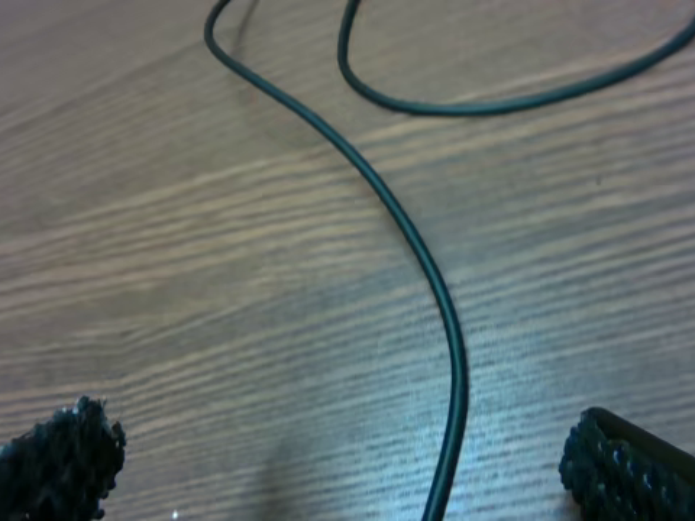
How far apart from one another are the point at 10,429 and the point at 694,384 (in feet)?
0.750

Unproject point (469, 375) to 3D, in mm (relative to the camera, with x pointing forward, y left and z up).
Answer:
(139, -36, -34)

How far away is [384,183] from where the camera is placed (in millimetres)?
186

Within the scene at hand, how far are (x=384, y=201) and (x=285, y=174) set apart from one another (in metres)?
0.055

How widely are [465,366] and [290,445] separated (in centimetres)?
5.8

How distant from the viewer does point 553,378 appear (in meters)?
0.132

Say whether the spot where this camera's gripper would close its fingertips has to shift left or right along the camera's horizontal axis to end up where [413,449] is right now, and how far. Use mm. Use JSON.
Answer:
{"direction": "right", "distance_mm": 18}

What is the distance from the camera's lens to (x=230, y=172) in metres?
0.215

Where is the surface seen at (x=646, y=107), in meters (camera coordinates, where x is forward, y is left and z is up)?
(0.168, -0.109, 0.055)

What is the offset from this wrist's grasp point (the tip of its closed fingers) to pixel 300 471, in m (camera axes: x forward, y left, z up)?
(0.045, 0.014, -0.028)

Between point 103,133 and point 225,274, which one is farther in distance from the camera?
point 103,133

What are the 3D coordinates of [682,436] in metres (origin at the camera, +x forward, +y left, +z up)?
(0.117, -0.084, -0.044)

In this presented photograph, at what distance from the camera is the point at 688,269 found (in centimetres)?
13.6

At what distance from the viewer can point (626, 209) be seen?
151 millimetres

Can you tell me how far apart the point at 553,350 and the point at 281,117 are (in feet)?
0.520

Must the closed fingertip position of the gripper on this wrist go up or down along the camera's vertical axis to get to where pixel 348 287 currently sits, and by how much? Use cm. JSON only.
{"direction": "up", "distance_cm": 2.5}

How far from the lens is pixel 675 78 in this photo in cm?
17.1

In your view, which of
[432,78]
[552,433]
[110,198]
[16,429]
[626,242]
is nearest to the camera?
[552,433]

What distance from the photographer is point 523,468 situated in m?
0.123

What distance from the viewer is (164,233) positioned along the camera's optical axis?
0.207 metres

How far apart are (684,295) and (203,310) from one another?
0.159 m

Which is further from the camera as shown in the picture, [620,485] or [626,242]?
[626,242]

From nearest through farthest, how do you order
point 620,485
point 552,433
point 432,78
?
point 620,485
point 552,433
point 432,78

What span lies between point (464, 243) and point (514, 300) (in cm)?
2.7

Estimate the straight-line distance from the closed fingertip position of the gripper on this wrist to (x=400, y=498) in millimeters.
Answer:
47

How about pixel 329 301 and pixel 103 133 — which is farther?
pixel 103 133

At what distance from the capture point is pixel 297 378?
0.508 feet
